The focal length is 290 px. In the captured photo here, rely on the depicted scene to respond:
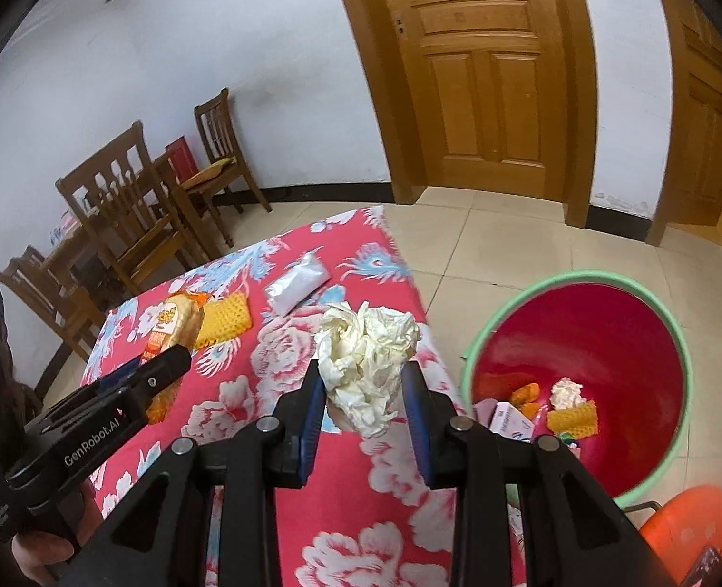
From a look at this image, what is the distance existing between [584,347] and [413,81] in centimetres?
140.2

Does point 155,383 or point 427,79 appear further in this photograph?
point 427,79

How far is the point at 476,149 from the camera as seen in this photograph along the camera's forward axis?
1.27 m

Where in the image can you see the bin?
(677, 331)

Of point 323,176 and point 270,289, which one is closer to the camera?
point 270,289

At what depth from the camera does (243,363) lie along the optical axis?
272 millimetres

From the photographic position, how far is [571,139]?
90.7 centimetres

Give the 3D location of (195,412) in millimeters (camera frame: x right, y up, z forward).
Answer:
(-165, -119, 240)

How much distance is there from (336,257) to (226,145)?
177.8 centimetres

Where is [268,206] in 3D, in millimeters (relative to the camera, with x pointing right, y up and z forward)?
(-634, 595, 1884)

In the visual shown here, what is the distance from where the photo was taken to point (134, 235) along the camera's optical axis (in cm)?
92.9

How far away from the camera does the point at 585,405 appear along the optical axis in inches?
11.60

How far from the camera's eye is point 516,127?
1075 mm

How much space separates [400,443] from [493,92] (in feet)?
4.70

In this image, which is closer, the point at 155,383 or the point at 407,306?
the point at 155,383

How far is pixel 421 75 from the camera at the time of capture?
1.11m

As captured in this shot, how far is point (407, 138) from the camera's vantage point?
129.6 centimetres

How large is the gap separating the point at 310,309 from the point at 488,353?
192 mm
